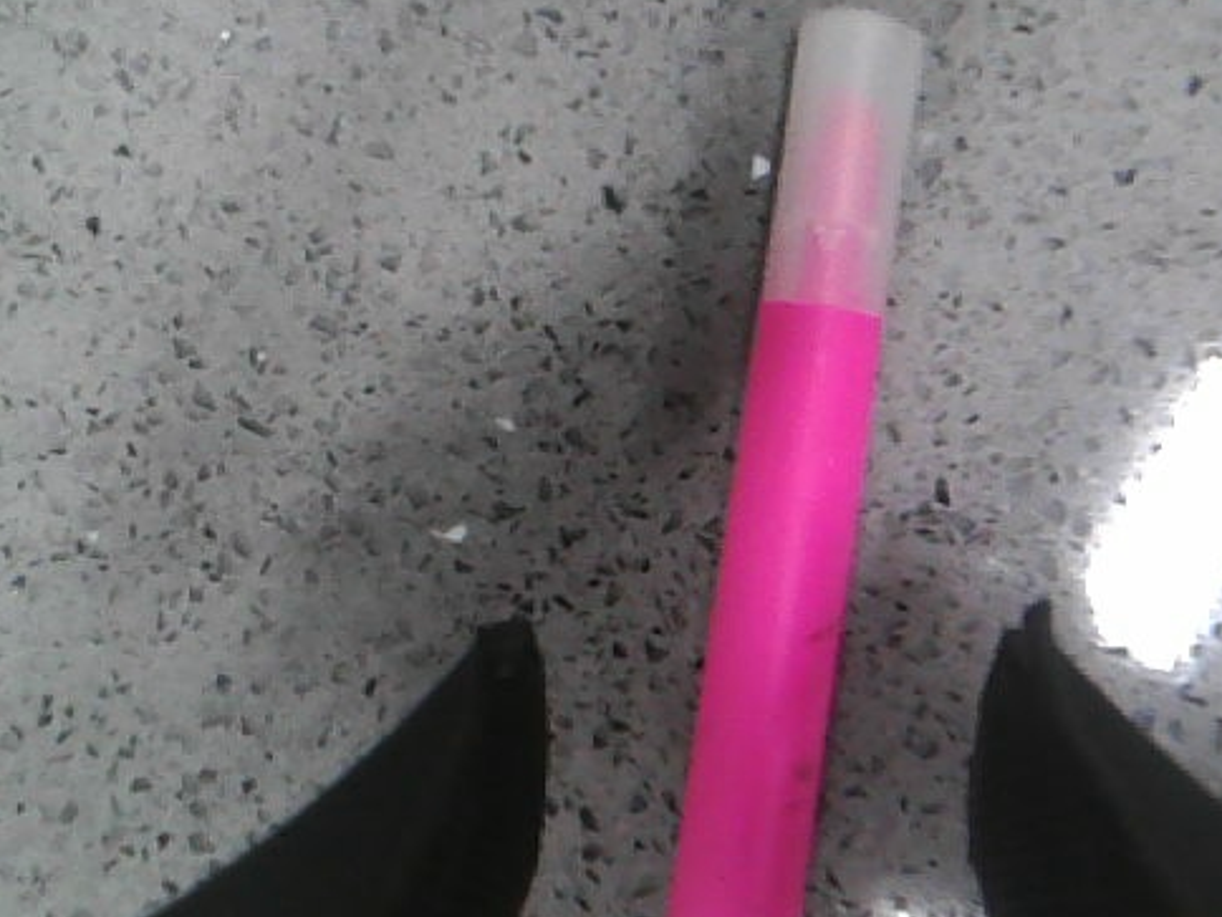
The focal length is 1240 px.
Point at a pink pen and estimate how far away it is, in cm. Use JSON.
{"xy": [819, 334], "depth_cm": 14.8}
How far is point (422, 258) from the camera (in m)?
0.17
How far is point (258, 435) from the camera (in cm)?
16.8
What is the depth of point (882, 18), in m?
0.15
